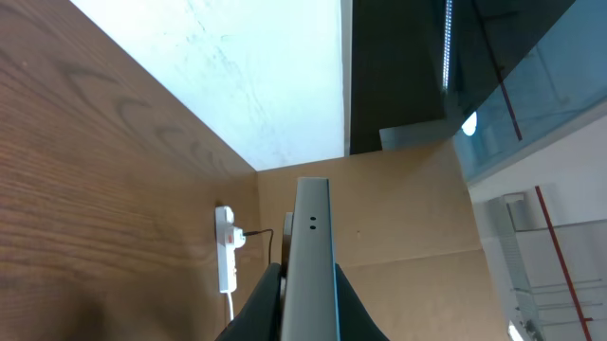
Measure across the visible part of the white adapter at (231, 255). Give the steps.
Physical span ≈ 20.4 cm
Edge pixels: (228, 206), (233, 289)
Apparent span = √((233 − 228)² + (289 − 206)²) = 83 px
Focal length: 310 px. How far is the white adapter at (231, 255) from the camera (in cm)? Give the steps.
Depth = focal length × physical span / apparent span = 310 × 20.4 / 83 = 76.2 cm
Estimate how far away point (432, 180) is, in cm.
111.4
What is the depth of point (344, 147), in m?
1.108
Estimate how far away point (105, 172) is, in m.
0.416
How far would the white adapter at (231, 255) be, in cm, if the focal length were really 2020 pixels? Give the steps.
Depth = focal length × physical span / apparent span = 2020 × 20.4 / 83 = 496.5 cm
